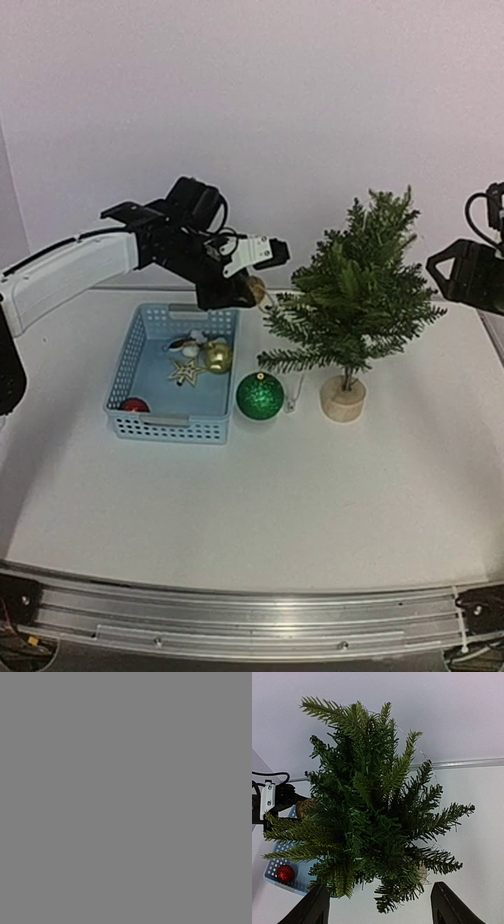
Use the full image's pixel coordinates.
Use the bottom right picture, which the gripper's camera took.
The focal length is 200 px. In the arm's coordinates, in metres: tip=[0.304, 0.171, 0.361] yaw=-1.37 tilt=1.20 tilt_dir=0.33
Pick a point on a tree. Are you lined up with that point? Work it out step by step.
Tree: pixel (369, 810)
Spot straight below the gripper: (436, 921)
Offset right in the image ~ -0.031 m
Offset up in the image ~ 0.099 m
Image right, in the arm's axes = (cos(yaw), sin(yaw)) = (cos(-1.37), sin(-1.37)) = (0.199, -0.980)
Image up, in the arm's axes = (-sin(yaw), cos(yaw)) = (0.980, 0.199)
Move = offset right * image right + offset up * image up = -0.031 * (0.199, -0.980) + 0.099 * (0.980, 0.199) = (0.091, 0.050) m
New position = tip + move = (0.304, 0.171) + (0.091, 0.050) = (0.395, 0.221) m
Distance to move = sqrt(0.091**2 + 0.050**2) = 0.104 m
Lined up (within 0.02 m)? 0.104 >= 0.02, so no
